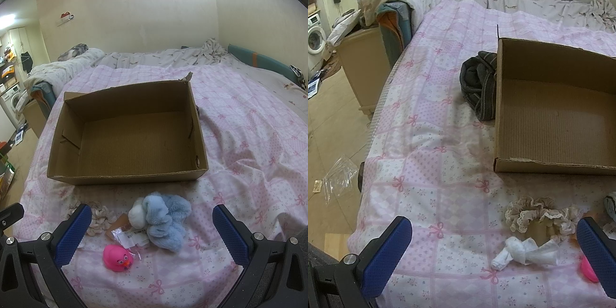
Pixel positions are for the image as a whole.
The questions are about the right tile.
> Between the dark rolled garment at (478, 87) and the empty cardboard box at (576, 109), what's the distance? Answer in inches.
7.6in
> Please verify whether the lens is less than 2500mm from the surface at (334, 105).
yep
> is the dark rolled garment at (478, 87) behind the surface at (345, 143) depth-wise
nope
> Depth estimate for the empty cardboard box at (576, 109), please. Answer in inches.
11.9in
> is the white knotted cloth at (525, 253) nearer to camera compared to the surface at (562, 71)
yep
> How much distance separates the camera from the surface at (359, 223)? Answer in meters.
0.272m
